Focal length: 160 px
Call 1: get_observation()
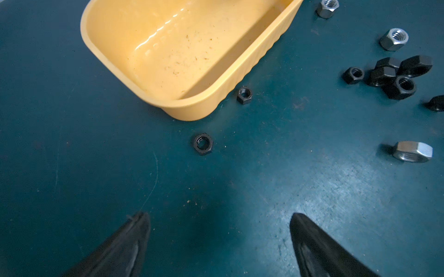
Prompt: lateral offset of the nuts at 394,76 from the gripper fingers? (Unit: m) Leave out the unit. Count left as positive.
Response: -0.198

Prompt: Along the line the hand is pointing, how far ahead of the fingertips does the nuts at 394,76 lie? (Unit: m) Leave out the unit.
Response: 0.122

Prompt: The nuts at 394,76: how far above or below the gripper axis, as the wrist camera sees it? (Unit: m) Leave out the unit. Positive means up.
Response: 0.063

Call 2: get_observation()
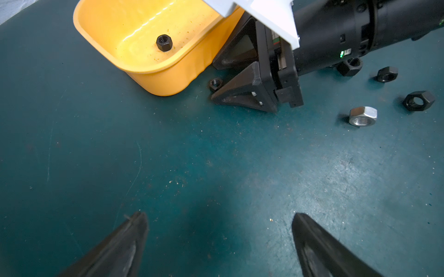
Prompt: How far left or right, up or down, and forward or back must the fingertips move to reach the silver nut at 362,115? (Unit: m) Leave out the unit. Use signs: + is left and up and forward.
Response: (-0.161, 0.026, 0.102)

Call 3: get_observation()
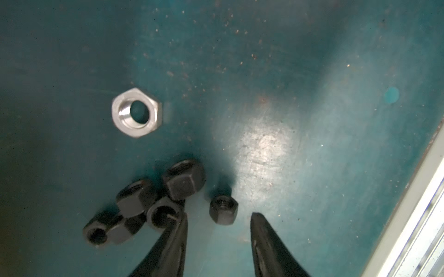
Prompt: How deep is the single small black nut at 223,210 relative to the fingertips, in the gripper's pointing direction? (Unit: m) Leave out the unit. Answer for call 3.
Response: 0.006

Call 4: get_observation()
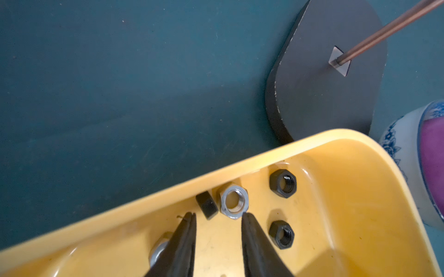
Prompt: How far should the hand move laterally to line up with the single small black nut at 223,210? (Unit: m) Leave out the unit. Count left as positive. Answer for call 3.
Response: -0.002

